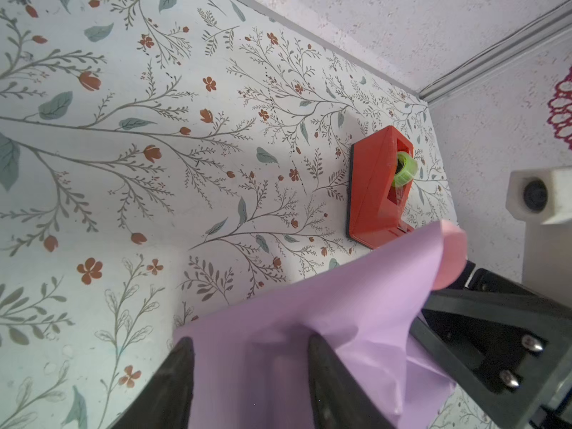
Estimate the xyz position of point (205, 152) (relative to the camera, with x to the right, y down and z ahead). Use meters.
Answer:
(-0.086, -0.061, 0.242)

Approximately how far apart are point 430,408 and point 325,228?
0.20 metres

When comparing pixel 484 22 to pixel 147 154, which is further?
pixel 484 22

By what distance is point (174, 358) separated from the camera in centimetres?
7.2

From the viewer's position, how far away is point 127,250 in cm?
18.0

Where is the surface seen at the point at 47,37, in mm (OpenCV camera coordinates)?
(-197, -138, 171)

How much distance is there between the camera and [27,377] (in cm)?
13.2

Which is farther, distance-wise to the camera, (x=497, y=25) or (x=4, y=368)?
(x=497, y=25)

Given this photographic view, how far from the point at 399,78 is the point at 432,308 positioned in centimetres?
62.8

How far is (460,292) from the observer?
0.502ft

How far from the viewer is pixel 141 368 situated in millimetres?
172

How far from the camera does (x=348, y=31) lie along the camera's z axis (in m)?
0.48

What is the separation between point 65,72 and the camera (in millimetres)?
175

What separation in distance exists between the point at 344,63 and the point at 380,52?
14.6cm

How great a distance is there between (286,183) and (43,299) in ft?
0.81

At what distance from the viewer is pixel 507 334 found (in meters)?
0.15

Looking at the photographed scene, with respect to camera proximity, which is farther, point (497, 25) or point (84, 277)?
point (497, 25)
